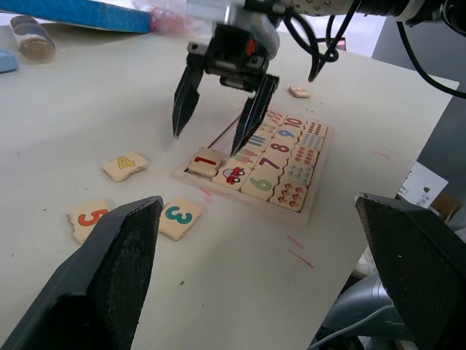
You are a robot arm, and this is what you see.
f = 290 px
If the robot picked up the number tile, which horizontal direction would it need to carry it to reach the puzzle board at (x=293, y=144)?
right
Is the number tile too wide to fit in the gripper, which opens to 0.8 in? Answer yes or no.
yes
